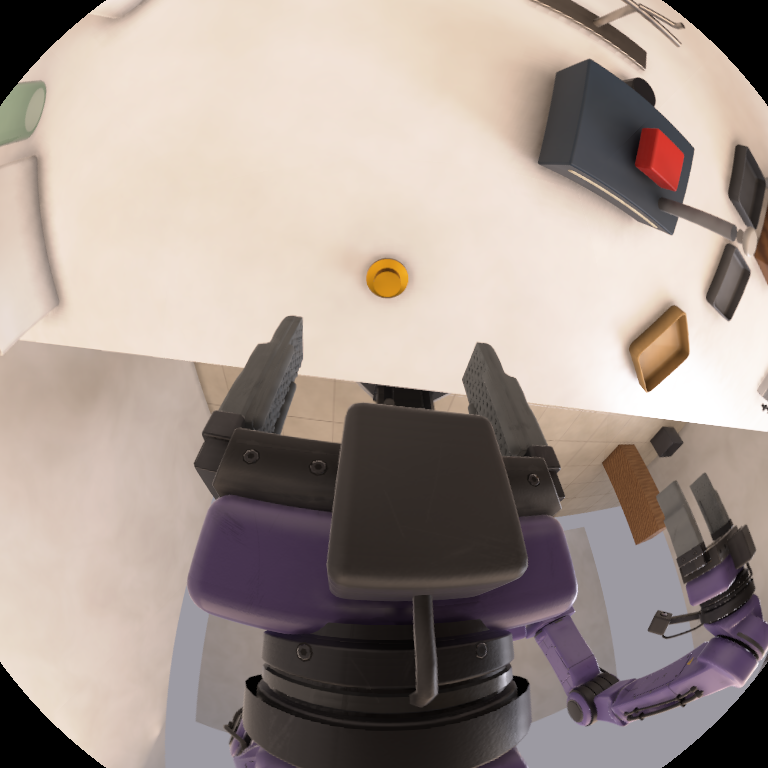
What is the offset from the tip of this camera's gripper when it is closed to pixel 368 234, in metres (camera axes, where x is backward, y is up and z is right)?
(-0.053, 0.102, -0.015)

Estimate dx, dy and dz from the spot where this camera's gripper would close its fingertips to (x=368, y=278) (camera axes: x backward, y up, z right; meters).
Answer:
(-0.073, 0.070, -0.015)

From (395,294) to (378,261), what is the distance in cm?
3.3

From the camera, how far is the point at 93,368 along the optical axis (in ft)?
2.123

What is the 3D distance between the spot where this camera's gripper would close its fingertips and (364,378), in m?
0.152

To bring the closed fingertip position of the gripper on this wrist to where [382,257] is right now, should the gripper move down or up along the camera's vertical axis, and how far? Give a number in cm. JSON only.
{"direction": "up", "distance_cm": 8.6}

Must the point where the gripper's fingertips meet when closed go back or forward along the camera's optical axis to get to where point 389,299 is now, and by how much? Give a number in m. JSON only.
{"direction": "forward", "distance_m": 0.091}

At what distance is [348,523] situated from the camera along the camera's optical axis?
3.7cm

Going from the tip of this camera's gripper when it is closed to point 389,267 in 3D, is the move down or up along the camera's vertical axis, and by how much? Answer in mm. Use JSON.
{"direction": "up", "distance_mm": 77}

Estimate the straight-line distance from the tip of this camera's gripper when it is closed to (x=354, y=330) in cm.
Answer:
12.0

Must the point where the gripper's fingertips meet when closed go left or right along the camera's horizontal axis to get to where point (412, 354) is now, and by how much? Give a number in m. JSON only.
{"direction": "right", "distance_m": 0.026}

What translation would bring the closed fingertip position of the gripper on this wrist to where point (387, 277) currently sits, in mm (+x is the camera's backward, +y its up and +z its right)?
(-61, 66, 0)

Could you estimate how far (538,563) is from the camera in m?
0.052

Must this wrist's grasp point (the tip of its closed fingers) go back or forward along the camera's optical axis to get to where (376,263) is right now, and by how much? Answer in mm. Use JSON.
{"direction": "forward", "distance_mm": 65}

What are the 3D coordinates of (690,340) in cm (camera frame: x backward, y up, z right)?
(-25.0, 6.6, 46.7)

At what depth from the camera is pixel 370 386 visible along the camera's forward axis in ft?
3.893

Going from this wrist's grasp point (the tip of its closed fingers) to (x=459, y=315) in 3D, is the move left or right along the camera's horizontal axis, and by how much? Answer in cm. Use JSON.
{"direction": "right", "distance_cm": 6.9}

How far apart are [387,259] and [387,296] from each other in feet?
0.103

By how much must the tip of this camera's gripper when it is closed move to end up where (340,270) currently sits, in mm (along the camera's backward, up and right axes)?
(-73, 78, -40)

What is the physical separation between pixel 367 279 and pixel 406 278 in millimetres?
33
